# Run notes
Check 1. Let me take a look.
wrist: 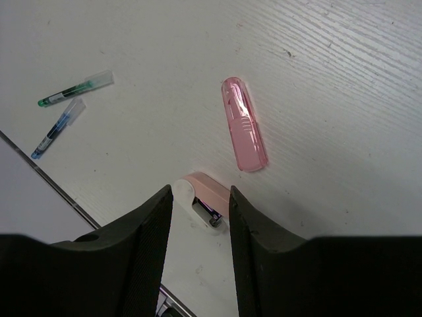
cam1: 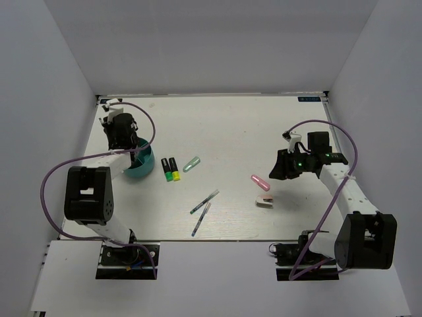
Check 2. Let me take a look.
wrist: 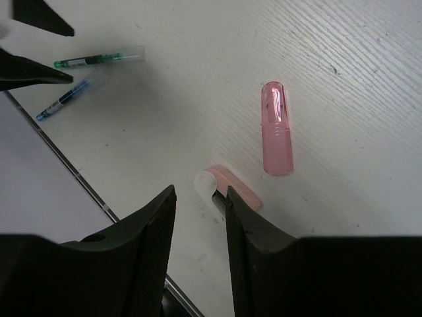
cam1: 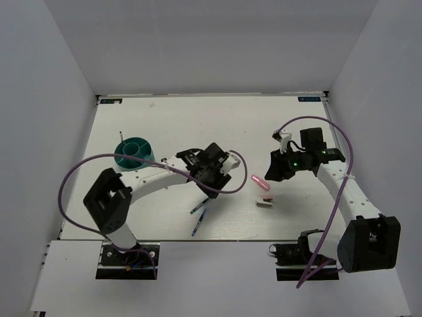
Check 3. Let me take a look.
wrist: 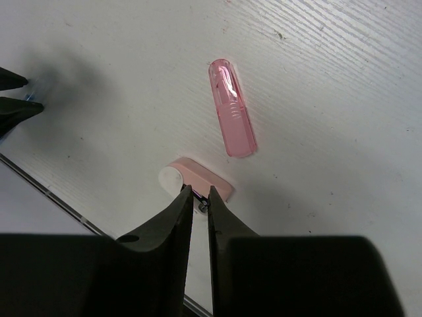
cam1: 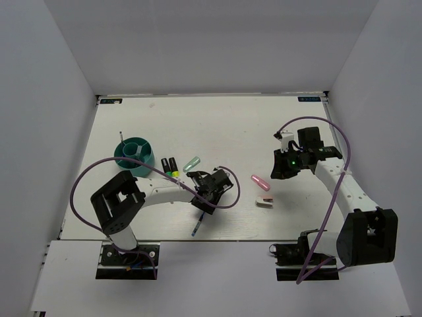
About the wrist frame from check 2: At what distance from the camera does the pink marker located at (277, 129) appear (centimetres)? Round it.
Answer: ~24 centimetres
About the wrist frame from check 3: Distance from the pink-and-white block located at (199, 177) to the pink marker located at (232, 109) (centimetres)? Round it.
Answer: ~7 centimetres
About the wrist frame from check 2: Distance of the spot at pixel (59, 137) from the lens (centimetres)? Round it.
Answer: ~37 centimetres
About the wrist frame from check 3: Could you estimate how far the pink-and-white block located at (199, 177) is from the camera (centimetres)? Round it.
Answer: ~24 centimetres
